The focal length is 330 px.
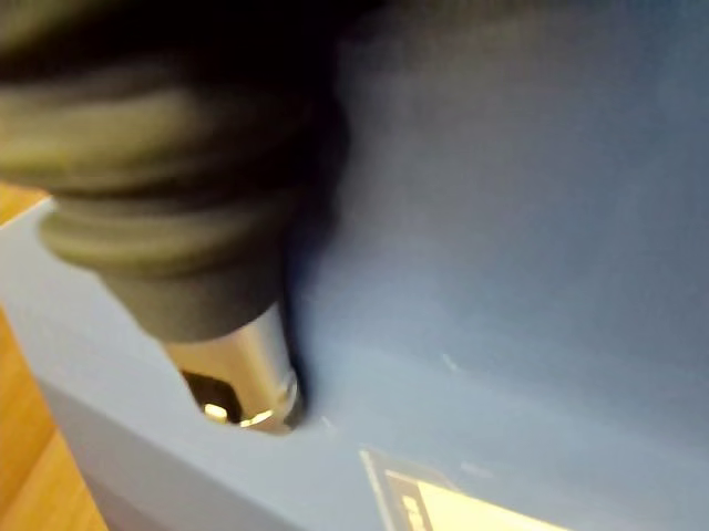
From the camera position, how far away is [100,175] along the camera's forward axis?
2.59 inches

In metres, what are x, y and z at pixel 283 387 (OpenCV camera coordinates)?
(-0.017, 0.032, 0.098)

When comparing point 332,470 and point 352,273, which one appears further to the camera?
point 332,470

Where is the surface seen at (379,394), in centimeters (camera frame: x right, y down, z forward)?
(1.3, 4.0, 11.4)

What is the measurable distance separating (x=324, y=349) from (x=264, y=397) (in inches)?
0.99

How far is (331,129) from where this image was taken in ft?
0.258

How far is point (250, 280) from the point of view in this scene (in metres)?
0.077

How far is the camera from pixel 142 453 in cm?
16.0

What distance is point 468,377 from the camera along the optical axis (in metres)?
0.101

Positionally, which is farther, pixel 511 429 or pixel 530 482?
pixel 530 482

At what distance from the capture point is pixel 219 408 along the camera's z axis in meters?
0.100

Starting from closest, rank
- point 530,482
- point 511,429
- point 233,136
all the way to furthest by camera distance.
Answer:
point 233,136, point 511,429, point 530,482

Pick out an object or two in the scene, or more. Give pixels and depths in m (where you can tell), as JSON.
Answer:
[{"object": "blue folder", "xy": [499, 221], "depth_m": 0.083}, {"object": "white label", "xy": [476, 503]}]

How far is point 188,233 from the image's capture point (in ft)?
0.211

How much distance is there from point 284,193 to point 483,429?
0.095m

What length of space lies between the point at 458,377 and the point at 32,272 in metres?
0.191

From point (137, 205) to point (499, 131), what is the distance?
7.2 centimetres

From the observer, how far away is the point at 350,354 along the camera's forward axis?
11.1cm
